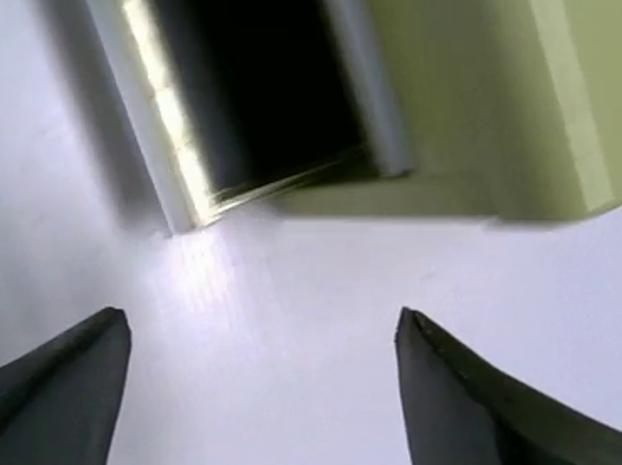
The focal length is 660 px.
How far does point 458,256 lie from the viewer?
0.39 meters

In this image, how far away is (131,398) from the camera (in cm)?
32.3

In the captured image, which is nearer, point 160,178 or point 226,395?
point 160,178

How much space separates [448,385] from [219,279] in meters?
0.24

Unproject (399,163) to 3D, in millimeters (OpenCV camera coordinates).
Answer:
(29, -23, 218)

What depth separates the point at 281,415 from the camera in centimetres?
35.3

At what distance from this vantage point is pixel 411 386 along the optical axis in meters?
0.14

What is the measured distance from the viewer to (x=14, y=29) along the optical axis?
11.83 inches

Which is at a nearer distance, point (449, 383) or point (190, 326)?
point (449, 383)

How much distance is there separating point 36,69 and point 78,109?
26mm

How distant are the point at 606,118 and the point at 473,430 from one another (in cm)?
10.0

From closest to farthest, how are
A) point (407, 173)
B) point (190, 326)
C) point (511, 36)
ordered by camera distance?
point (511, 36) → point (407, 173) → point (190, 326)

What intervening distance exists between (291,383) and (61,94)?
18.8 centimetres

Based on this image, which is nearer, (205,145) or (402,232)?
(205,145)

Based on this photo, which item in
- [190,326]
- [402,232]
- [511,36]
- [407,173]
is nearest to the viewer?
[511,36]

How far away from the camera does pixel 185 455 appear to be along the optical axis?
0.33 m

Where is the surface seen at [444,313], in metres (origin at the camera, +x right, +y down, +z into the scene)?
(0.078, 0.047, 0.387)

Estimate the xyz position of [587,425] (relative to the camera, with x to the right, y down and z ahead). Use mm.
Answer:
(36, 25, 85)

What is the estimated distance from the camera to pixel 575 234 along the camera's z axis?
0.42 metres

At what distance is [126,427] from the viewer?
1.060 ft

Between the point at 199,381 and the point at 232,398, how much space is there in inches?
0.81

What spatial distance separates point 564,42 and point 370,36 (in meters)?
0.07

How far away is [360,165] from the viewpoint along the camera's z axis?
27.8 centimetres
